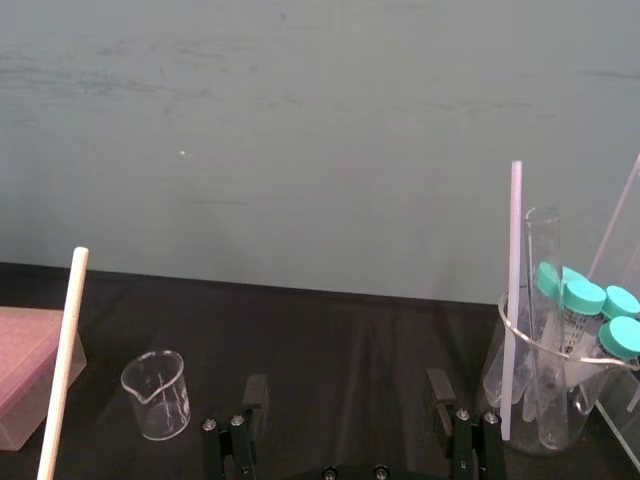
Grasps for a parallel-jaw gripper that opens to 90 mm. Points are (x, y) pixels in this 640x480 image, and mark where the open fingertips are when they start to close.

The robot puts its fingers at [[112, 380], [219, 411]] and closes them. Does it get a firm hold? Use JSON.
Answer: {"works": true}

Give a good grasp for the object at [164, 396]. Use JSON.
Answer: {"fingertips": [[113, 418], [203, 384]]}

